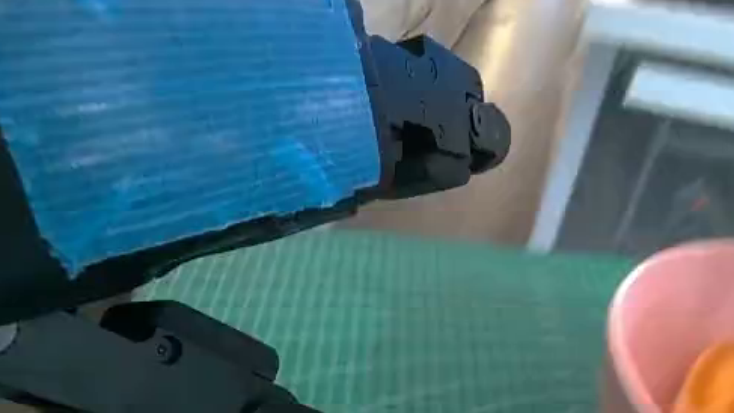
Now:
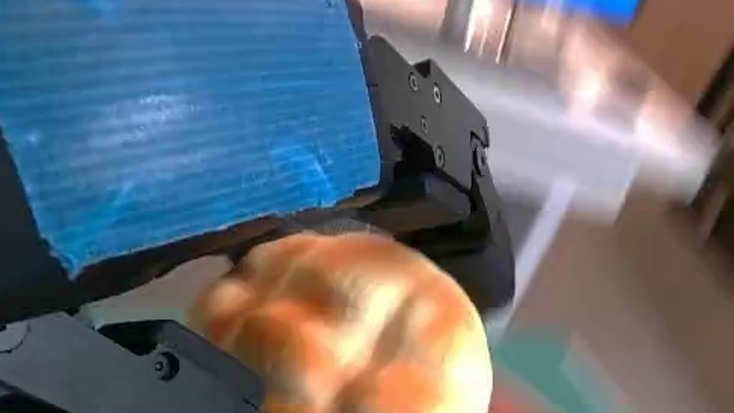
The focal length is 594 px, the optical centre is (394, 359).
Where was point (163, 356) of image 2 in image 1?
on the gripper
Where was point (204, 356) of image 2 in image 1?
on the gripper
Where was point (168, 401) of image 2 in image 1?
on the gripper
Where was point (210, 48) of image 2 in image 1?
on the gripper
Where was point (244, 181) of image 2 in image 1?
on the gripper
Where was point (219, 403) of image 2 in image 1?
on the gripper
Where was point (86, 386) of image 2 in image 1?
on the gripper
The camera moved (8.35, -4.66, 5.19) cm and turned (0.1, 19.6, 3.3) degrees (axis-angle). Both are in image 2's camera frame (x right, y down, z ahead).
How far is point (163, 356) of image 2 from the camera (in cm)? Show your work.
Same point in image 1: it moves with the camera, so can't triangulate
Estimated depth ≈ 8.3 cm
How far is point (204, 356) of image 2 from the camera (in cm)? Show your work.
Same point in image 1: it moves with the camera, so can't triangulate
Estimated depth ≈ 9.1 cm
